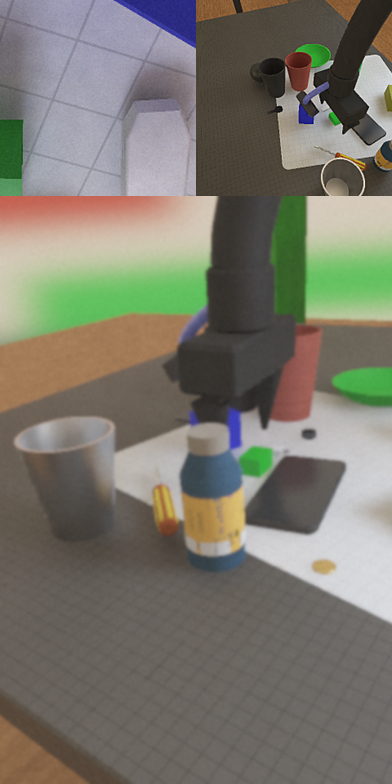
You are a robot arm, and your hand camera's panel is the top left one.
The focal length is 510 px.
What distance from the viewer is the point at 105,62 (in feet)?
0.353

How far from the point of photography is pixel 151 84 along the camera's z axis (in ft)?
0.367

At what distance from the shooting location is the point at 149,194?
118 mm

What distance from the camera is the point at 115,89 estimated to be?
0.111 m
